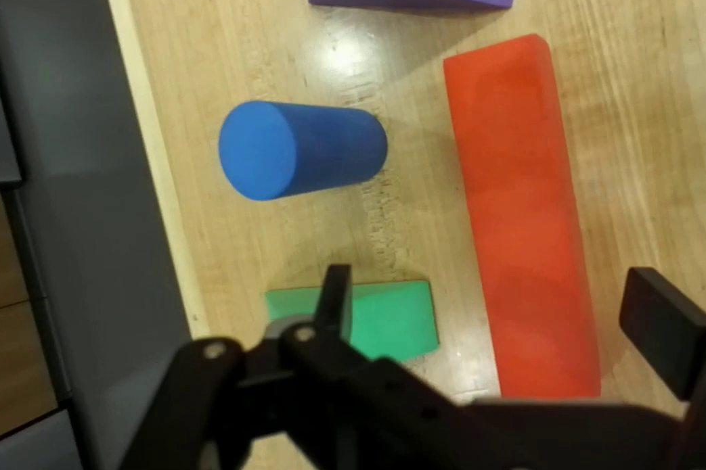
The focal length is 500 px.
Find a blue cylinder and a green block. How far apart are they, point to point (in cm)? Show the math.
Blue cylinder: pixel (298, 149), depth ~ 18.4 cm
Green block: pixel (394, 333), depth ~ 24.7 cm
Offset in the image plane ~ 8.9 cm
Depth offset = 24.7 - 18.4 = 6.3 cm
Total distance = sqrt(offset in the image plane**2 + depth offset**2) = sqrt(8.9**2 + 6.3**2) = 10.9 cm
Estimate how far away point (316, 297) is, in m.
0.253
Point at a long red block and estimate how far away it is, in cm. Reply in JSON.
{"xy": [502, 93], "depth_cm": 18.3}
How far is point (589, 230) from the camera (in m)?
0.218
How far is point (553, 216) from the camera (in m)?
0.186
